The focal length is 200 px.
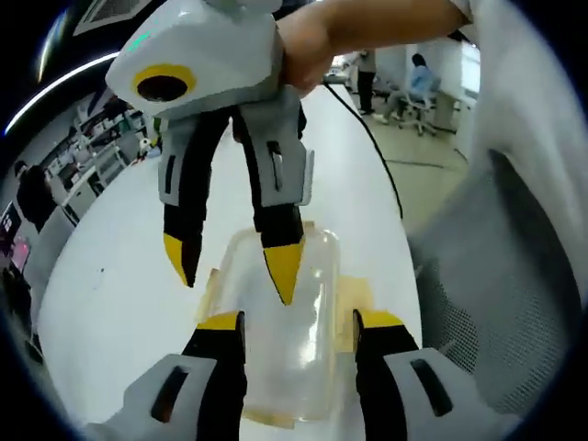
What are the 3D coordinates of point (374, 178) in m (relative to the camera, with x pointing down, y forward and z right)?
(-0.084, 0.357, 0.148)

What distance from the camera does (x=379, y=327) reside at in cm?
7.9

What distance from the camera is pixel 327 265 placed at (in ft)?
0.787

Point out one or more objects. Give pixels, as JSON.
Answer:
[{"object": "white desk", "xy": [119, 276]}, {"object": "mesh office chair", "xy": [496, 276]}]

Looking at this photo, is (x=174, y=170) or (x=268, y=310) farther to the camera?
(x=268, y=310)

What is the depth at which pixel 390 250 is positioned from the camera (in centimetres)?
24.3

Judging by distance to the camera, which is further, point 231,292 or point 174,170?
point 231,292

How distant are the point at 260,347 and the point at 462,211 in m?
0.278

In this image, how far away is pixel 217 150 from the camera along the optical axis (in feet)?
1.813

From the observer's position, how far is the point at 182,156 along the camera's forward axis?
10.4 centimetres

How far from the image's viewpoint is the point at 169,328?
0.622 feet

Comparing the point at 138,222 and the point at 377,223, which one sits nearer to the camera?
the point at 377,223

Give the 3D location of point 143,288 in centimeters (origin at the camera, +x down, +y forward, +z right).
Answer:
(11.2, 23.3, -25.7)

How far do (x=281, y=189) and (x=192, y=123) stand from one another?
7.3 centimetres

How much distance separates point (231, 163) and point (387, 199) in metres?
0.382

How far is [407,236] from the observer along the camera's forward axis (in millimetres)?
260

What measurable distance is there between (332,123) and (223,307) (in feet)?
2.025

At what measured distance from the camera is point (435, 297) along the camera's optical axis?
18.9 cm
